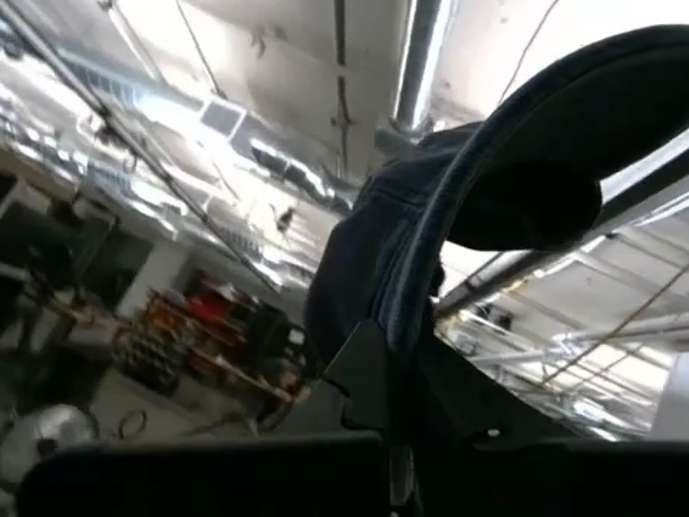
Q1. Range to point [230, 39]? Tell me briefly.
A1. The z-distance from the camera to point [230, 39] is 341 cm.

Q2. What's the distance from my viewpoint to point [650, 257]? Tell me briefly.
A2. Point [650, 257] is at a depth of 347 cm.

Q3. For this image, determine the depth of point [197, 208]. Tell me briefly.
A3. The depth at point [197, 208] is 550 cm.

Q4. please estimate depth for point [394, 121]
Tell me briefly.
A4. From the lens, point [394, 121] is about 308 cm away.

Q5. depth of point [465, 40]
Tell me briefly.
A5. Along the camera's viewing axis, point [465, 40] is 267 cm out.

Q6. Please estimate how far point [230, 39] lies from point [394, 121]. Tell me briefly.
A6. Going straight from point [230, 39] to point [394, 121] covers 139 cm.

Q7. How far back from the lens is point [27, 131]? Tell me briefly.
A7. The distance between the lens and point [27, 131] is 519 cm.

